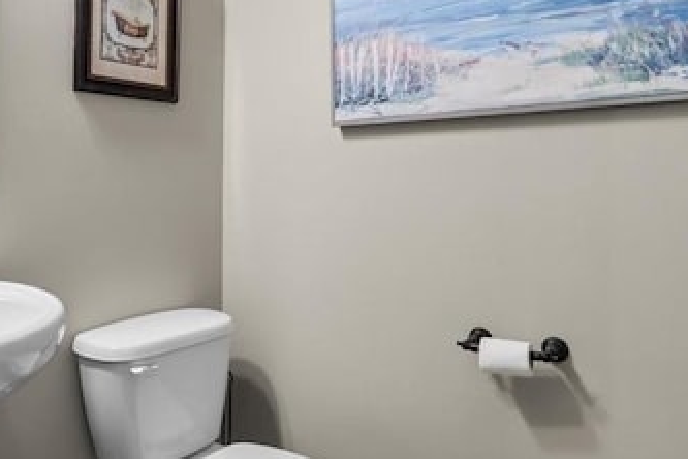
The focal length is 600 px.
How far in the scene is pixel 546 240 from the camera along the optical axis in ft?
4.79

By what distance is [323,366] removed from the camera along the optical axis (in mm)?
1782

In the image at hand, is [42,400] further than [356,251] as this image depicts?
No

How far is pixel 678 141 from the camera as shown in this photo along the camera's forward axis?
132 centimetres

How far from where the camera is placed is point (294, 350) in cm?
183

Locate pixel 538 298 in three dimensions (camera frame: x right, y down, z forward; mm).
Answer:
(425, 149, 1479)

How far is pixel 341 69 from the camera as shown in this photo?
1.64 meters

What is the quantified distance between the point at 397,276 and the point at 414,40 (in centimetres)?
61

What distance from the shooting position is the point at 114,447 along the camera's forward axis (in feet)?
4.73

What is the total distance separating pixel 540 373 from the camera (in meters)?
1.48

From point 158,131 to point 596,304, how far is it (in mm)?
1174

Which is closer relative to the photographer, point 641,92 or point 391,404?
point 641,92

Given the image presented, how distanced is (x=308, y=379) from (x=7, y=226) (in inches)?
37.4

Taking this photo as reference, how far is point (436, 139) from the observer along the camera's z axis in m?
1.56

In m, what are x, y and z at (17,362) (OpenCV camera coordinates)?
(-0.48, 0.20, 0.84)

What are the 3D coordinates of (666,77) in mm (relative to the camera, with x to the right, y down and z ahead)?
(623, -307, 1291)

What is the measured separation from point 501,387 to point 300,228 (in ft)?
2.16

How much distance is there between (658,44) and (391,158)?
0.62m

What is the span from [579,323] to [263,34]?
1.15 meters

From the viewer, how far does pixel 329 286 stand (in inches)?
68.8
